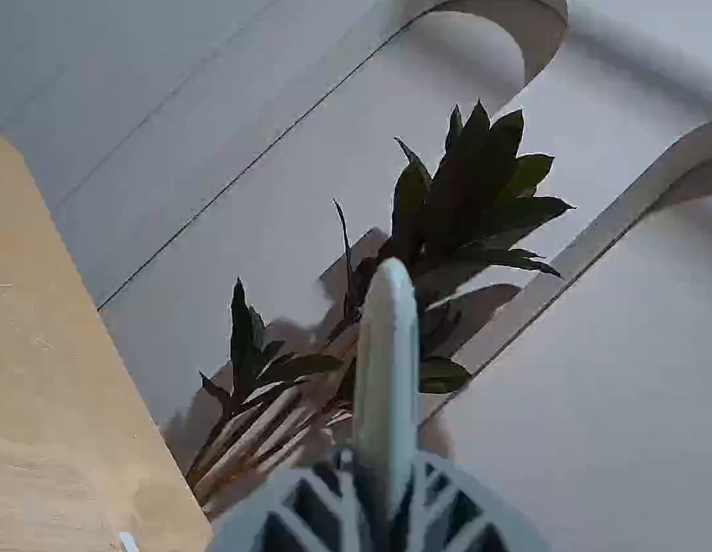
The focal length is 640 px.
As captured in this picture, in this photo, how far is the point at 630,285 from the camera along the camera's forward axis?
5.715 feet

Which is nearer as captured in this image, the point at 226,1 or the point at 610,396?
the point at 610,396

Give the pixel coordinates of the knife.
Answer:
[391, 349]

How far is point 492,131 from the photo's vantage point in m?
1.49

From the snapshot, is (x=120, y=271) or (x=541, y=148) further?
(x=120, y=271)

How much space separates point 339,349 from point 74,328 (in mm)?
1191

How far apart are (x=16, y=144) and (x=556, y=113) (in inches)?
77.33

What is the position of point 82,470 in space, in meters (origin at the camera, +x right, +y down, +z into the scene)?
(-0.176, 0.125, 0.398)

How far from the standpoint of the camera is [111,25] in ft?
7.60

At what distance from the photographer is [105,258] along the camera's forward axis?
241.3 cm

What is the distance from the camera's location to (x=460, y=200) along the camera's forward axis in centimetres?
154.0

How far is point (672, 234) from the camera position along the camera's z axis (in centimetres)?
176.0

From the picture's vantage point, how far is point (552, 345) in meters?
1.76

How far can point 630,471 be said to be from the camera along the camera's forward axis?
153.1cm

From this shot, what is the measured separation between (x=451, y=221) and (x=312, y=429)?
26.46 inches

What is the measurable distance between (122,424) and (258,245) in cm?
188.1

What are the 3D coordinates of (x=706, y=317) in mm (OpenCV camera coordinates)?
(935, 110, 1618)

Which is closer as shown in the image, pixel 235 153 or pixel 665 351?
pixel 665 351
